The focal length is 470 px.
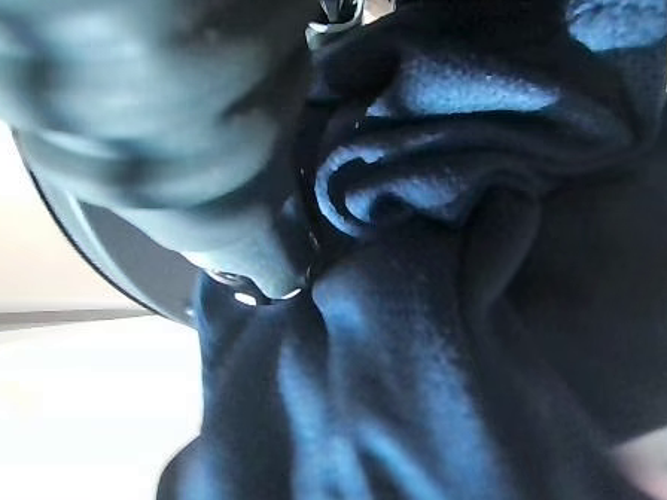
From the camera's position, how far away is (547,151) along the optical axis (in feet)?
0.266

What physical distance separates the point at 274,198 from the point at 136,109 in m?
0.026

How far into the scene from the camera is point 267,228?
0.078m

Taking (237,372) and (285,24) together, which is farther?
(237,372)

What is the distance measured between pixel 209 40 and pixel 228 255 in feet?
0.123

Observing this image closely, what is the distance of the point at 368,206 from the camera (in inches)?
3.32

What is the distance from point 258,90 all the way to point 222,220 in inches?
0.86

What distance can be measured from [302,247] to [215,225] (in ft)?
0.066

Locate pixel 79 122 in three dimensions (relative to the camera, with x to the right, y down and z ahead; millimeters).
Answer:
(-29, -14, 54)

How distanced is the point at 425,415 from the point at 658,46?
0.086m

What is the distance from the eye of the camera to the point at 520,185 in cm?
8.1

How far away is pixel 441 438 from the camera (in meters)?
0.072

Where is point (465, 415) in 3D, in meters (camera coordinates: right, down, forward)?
(0.020, 0.025, 0.071)

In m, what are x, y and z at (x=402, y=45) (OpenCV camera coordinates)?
(0.013, -0.037, 0.084)

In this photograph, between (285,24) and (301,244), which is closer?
(285,24)

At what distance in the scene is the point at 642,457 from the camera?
0.096m

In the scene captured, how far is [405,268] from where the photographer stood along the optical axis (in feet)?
0.259

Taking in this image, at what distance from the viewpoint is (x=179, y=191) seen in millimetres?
66

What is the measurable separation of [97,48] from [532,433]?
77 mm

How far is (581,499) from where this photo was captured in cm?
7.3

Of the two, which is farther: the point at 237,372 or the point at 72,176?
the point at 237,372
